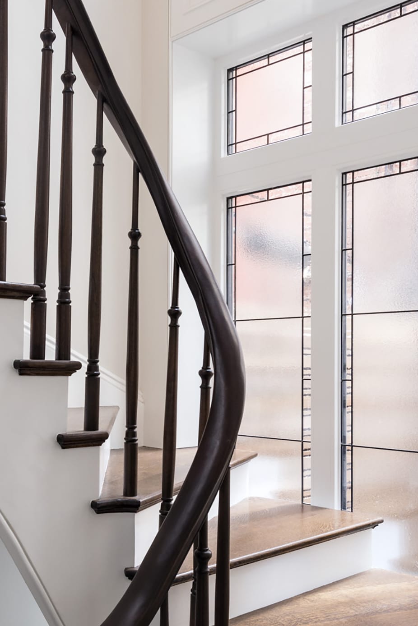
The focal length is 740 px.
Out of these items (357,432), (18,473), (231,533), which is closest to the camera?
(18,473)

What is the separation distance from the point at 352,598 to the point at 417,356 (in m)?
0.87

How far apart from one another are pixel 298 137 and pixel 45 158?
1.47 m

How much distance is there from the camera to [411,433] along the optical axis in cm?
259

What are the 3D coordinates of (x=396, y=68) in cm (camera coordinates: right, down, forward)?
(67, -87, 274)

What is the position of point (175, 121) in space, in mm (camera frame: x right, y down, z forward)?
(-147, -809, 3193)

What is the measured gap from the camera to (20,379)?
1.73 meters

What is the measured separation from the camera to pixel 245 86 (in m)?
3.31

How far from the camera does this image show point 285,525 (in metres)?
2.40

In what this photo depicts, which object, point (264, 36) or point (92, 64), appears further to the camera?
point (264, 36)

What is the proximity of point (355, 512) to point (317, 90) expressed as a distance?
5.29 ft

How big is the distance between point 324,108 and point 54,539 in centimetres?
195

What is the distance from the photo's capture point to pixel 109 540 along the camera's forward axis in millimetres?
1839

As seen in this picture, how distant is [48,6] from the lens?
175 cm

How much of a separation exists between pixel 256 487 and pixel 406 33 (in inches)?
70.3

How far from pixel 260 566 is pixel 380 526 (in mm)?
703

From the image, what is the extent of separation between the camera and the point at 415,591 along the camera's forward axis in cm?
222

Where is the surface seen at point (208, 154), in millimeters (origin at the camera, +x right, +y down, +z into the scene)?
(-7, -690, 3301)

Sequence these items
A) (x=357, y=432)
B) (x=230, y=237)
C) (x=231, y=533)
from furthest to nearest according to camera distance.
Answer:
(x=230, y=237), (x=357, y=432), (x=231, y=533)

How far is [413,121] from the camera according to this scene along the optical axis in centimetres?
262

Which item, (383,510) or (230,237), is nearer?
(383,510)

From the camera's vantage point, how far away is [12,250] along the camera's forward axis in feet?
9.42

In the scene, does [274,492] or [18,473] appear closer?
[18,473]
